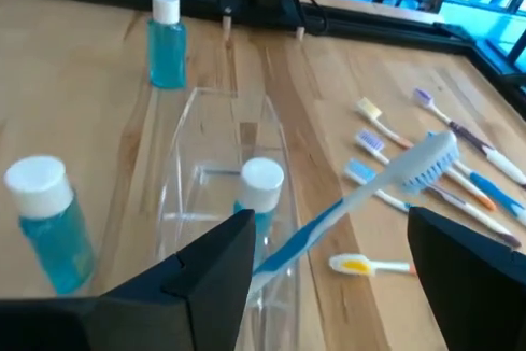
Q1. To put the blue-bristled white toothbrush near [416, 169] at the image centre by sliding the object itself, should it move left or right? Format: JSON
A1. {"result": "left"}

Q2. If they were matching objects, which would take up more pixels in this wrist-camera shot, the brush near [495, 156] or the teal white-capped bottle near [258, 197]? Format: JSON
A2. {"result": "the teal white-capped bottle"}

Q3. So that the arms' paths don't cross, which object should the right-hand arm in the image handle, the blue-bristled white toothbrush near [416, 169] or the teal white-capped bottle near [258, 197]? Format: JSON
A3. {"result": "the blue-bristled white toothbrush"}

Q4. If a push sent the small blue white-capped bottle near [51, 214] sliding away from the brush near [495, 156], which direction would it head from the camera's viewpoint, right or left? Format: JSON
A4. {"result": "left"}

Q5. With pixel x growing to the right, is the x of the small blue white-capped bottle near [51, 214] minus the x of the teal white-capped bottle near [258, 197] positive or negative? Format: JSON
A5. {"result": "negative"}

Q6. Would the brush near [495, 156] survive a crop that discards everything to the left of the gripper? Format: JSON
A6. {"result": "yes"}

